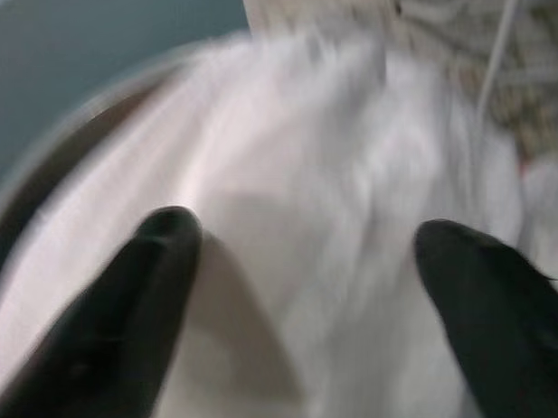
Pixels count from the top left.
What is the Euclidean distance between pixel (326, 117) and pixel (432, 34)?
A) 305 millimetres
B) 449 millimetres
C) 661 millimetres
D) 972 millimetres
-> D
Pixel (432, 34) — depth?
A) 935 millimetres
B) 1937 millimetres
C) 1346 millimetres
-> A
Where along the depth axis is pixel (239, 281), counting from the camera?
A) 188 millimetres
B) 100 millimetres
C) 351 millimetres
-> B
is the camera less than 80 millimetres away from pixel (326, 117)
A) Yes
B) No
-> B
